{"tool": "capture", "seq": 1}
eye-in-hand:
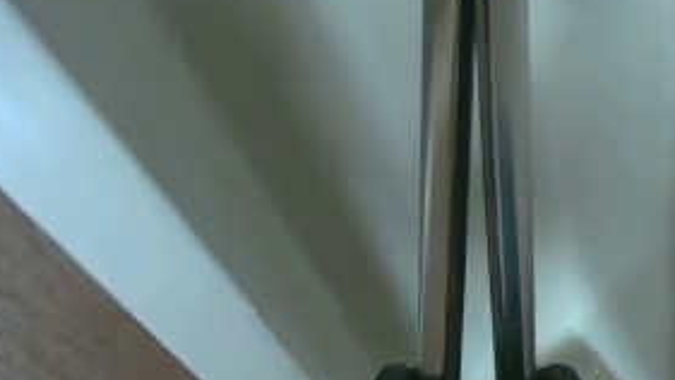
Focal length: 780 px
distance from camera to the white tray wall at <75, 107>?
10.6 centimetres

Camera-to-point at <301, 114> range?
18.2 centimetres

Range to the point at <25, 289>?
19.2 centimetres

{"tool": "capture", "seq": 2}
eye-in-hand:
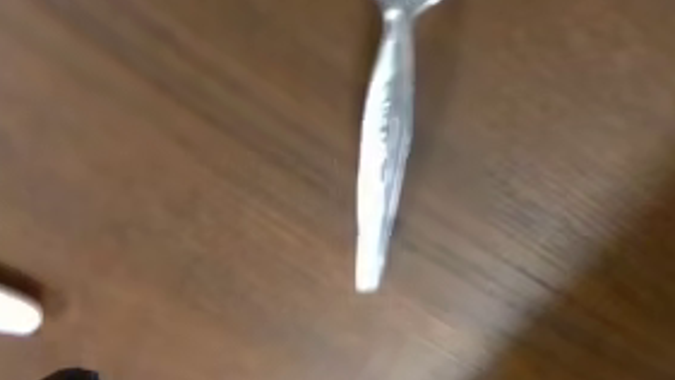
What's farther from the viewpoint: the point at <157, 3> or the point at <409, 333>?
the point at <409, 333>

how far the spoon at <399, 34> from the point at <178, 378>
13.0 centimetres

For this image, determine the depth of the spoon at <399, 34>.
20.3 centimetres

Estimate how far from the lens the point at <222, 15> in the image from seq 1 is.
15.8 centimetres

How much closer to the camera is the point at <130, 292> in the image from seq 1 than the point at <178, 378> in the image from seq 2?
13.1 centimetres

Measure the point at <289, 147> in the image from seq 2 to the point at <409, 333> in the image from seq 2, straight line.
7.1 centimetres

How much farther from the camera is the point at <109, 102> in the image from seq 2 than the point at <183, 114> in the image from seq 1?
5.1 centimetres

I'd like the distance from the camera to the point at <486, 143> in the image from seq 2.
21.6 centimetres

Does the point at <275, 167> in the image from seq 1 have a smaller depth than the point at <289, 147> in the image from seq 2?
yep

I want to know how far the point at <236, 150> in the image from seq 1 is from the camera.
18.1 centimetres

